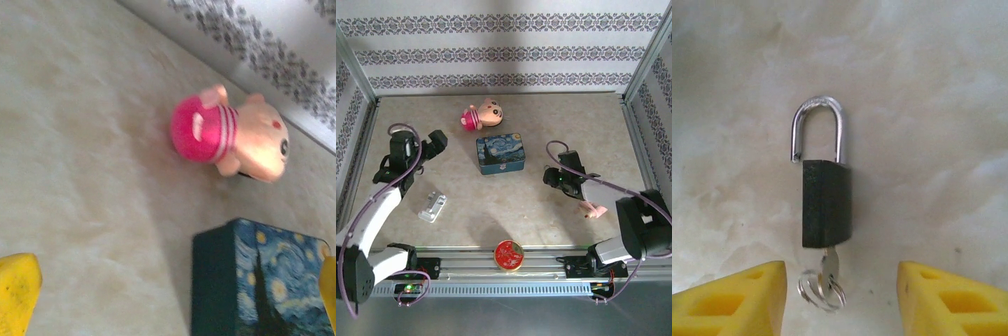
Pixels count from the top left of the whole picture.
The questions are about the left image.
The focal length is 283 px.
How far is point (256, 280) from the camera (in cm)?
27.5
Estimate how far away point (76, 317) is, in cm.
24.4
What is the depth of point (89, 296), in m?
0.257
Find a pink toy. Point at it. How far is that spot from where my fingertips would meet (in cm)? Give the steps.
Where the fingertips would meet: at (179, 269), depth ~ 9.4 cm
Pink toy: at (232, 139), depth ~ 35.7 cm
Forward = object depth - fingertip depth = 35.7 - 9.4 = 26.3 cm
Right of the fingertips ~ 6.9 cm
Down from the fingertips ~ -6.8 cm
Straight-line distance = sqrt(forward**2 + right**2 + down**2) = sqrt(26.3**2 + 6.9**2 + (-6.8)**2) = 28.0 cm
